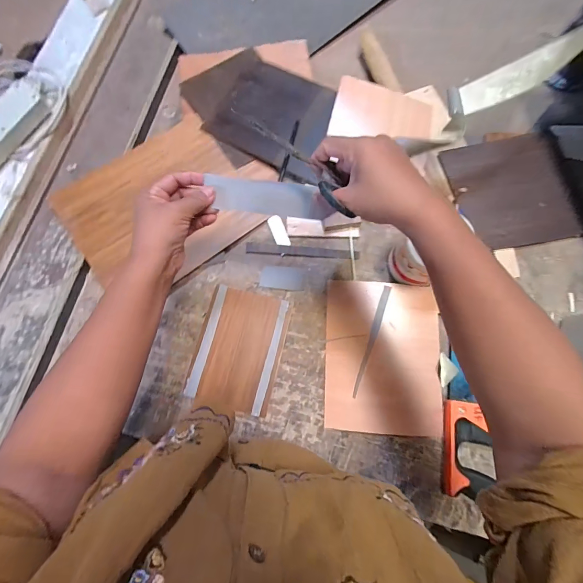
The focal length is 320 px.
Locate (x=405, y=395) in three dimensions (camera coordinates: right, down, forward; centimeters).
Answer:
(16.7, 15.2, 49.1)

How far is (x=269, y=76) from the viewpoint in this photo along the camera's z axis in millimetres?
604

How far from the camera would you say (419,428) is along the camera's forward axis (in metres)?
0.486

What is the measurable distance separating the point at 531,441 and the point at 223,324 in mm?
396

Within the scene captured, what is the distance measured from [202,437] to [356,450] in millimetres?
302

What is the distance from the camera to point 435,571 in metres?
0.214

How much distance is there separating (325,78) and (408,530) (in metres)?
0.687

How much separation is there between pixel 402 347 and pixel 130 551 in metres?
0.416

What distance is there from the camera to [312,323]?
0.522m

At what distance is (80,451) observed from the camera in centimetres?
27.1

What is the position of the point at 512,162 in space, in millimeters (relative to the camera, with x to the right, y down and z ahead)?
(375, -221, 558)

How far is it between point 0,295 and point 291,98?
24.05 inches

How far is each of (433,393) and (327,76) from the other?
592 millimetres

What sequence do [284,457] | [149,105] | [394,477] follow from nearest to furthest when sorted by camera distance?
[284,457]
[394,477]
[149,105]

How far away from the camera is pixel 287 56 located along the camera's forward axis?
24.39 inches

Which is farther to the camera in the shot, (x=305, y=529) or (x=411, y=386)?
(x=411, y=386)

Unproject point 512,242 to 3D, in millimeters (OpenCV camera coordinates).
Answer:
(361, -81, 542)

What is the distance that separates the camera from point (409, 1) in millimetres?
664

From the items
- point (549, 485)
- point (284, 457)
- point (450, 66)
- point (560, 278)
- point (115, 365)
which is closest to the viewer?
point (549, 485)

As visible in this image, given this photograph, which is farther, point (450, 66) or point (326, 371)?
point (450, 66)

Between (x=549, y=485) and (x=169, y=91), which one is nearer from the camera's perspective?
(x=549, y=485)

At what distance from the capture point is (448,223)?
0.897 ft

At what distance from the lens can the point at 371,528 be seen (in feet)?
0.786
